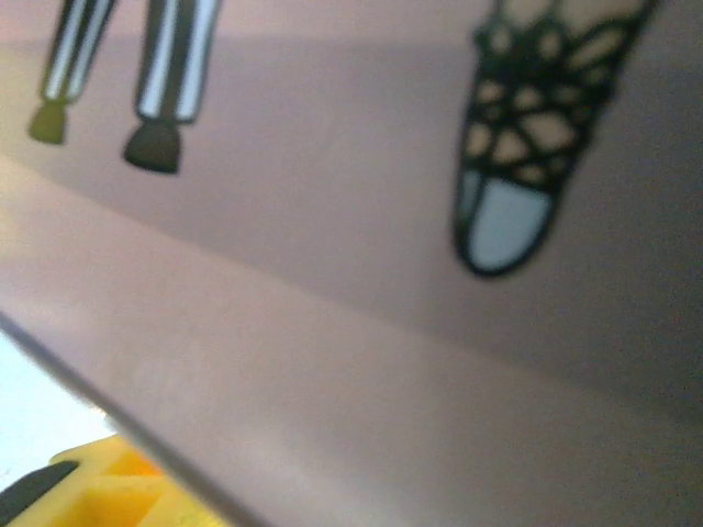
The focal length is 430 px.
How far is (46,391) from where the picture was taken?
194mm

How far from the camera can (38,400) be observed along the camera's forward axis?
19.7 centimetres
